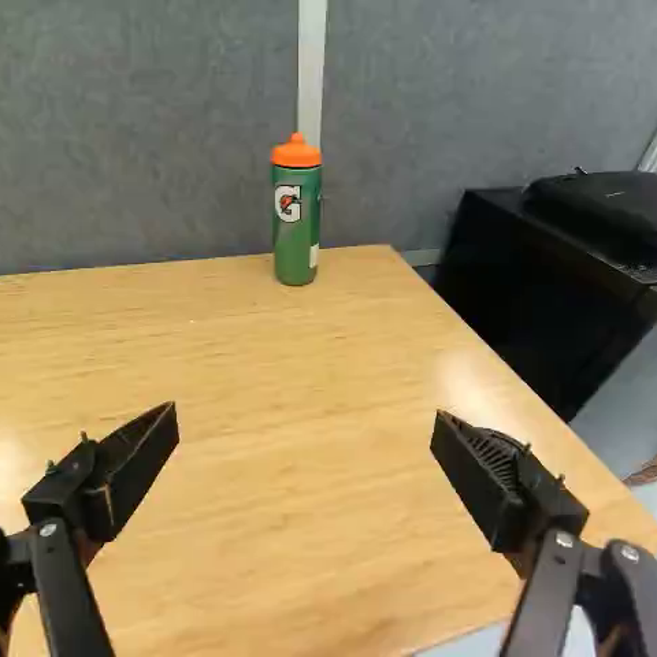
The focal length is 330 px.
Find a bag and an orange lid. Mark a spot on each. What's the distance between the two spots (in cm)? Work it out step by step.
Bag: pixel (637, 211), depth ≈ 48.0 cm
Orange lid: pixel (296, 153), depth ≈ 44.5 cm
Offset across the image ≈ 52.2 cm
Depth offset = 48.0 − 44.5 = 3.5 cm
Straight-line distance = √(offset across the image² + depth offset²) = √(52.2² + 3.5²) = 52.3 cm
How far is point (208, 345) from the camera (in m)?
0.46
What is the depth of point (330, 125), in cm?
57.0
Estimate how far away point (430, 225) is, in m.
0.75
